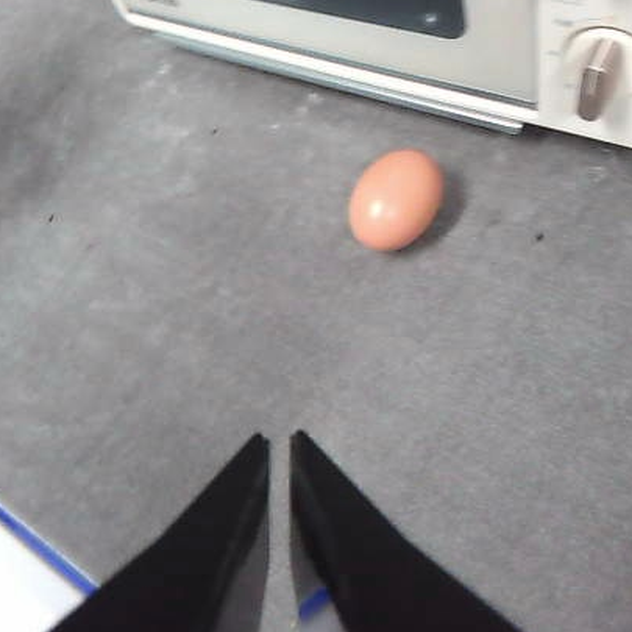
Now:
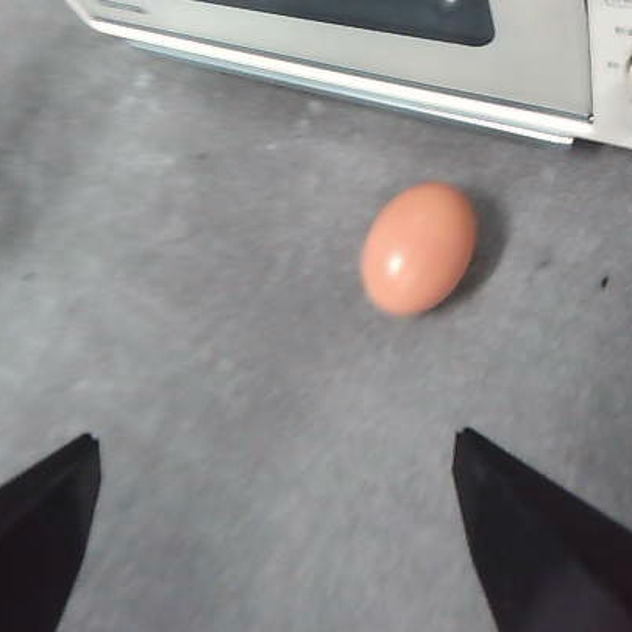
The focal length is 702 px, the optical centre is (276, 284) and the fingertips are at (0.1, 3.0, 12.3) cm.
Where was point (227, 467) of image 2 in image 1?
[221, 369]
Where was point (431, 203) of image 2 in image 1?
[408, 162]
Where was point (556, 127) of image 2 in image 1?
[508, 113]
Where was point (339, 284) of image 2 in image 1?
[326, 232]
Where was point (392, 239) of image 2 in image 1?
[374, 190]
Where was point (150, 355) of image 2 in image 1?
[158, 282]
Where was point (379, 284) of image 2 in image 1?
[361, 226]
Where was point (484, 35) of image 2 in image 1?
[456, 29]
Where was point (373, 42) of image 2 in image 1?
[368, 35]
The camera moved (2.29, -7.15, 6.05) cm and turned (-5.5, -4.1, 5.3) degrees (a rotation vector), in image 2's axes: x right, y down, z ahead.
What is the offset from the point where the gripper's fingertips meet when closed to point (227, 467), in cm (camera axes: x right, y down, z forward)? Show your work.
Match in image 1: (221, 369)
Lens distortion: small
Corrected for the turn = (221, 369) rotated by (5.5, 4.1, -5.3) degrees = (276, 303)
Shift in y = 303 − 467 = -164 px
Pixels from centre = 303 − 284 = 19 px
Depth = (focal length × move down − pixels from centre × move ahead) ÷ shift = (702 × (-7.15) − 19 × 6.05) ÷ (-164) = (-5019.3 − 114.95) ÷ (-164) = -5134.25 ÷ (-164) = 31.3 cm
Right of the camera = (x − centre x) × depth ÷ focal length = (227 − 276) × 31.3 ÷ 702 = -2.2 cm
Down from the camera = (y − centre y) × depth ÷ focal length = (467 − 284) × 31.3 ÷ 702 = 8.2 cm
Offset = (right, down, depth) − fingertips = (-2.2, 8.2, 31.3) − (0.1, 3.0, 12.3) = (-2.3, 5.2, 19.0) cm
Between the fingers? no
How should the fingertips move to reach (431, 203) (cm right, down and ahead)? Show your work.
Match in image 1: (408, 162)
Lens distortion: small
Corrected for the turn = (408, 162) rotated by (5.5, 4.1, -5.3) degrees = (449, 74)
Shift in y = 74 − 203 = -129 px
Pixels from centre = 74 − 284 = -210 px
Depth = (focal length × move down − pixels from centre × move ahead) ÷ shift = (702 × (-7.15) − (-210) × 6.05) ÷ (-129) = (-5019.3 − (-1270.5)) ÷ (-129) = -3748.8 ÷ (-129) = 29.1 cm
Right of the camera = (x − centre x) × depth ÷ focal length = (431 − 276) × 29.1 ÷ 702 = 6.4 cm
Down from the camera = (y − centre y) × depth ÷ focal length = (203 − 284) × 29.1 ÷ 702 = -3.4 cm
Offset = (right, down, depth) − fingertips = (6.4, -3.4, 29.1) − (0.1, 3.0, 12.3) = (6.3, -6.4, 16.8) cm
Between the fingers? no
